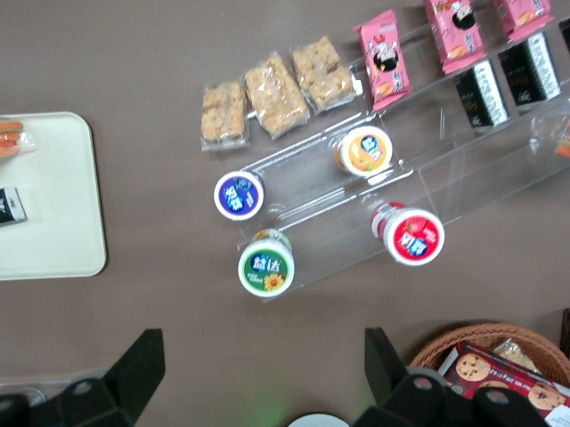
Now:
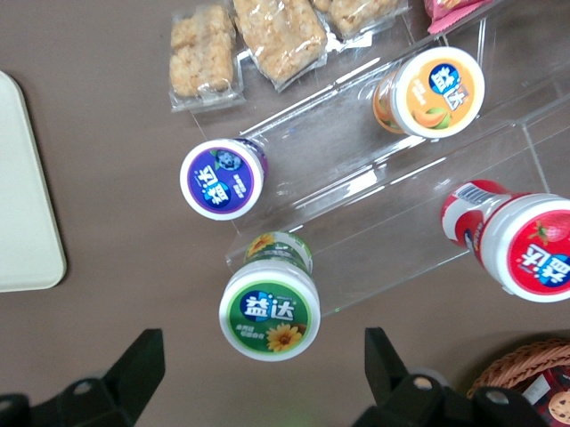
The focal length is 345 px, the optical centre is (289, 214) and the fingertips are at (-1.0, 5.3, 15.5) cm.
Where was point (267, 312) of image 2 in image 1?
[265, 266]
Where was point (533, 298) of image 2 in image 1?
[408, 263]
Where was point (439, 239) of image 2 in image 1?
[371, 238]
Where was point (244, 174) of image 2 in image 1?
[253, 192]
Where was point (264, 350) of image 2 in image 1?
[262, 289]
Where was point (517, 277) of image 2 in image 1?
[399, 251]
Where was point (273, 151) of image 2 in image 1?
[269, 180]
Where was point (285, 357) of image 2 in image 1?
[274, 293]
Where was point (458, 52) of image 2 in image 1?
[376, 129]
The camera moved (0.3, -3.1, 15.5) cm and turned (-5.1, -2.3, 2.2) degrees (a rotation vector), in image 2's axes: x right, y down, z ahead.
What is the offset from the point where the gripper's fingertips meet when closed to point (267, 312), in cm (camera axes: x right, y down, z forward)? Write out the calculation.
In image 1: (265, 266)
Lens distortion: small
With the camera's turn undone = (265, 266) rotated by (5.1, 2.3, -2.2) degrees = (280, 235)
Disparity in y = 235 - 312 = -77 px
Pixels from centre = 235 - 214 = 21 px
Depth = (focal length × move down - pixels from centre × move ahead) / disparity = (345 × (-3.1) - 21 × 15.5) / (-77) = (-1069.5 - 325.5) / (-77) = -1395 / (-77) = 18.1 cm
Right of the camera = (x - centre x) × depth / focal length = (267 - 289) × 18.1 / 345 = -1.2 cm
Down from the camera = (y - centre y) × depth / focal length = (312 - 214) × 18.1 / 345 = 5.1 cm
From the fingertips = (right, down, depth) - fingertips = (-1.2, 5.1, 18.1) - (-1.0, 5.3, 15.5) = (-0.2, -0.2, 2.6) cm
Would closing now pinch that exact spot? no
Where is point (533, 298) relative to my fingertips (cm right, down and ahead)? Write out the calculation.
In image 1: (408, 263)
Lens distortion: small
With the camera's turn undone = (408, 263) rotated by (5.1, 2.3, -2.2) degrees = (424, 228)
Disparity in x = 424 - 533 = -109 px
Pixels from centre = 424 - 289 = 135 px
Depth = (focal length × move right - pixels from centre × move ahead) / disparity = (345 × 0.3 - 135 × 15.5) / (-109) = (103.5 - 2092.5) / (-109) = -1989 / (-109) = 18.2 cm
Right of the camera ≈ 13.1 cm
Down from the camera ≈ 4.6 cm
From the fingertips = (right, down, depth) - fingertips = (13.1, 4.6, 18.2) - (-1.0, 5.3, 15.5) = (14.1, -0.7, 2.7) cm
Would closing now pinch that exact spot? no
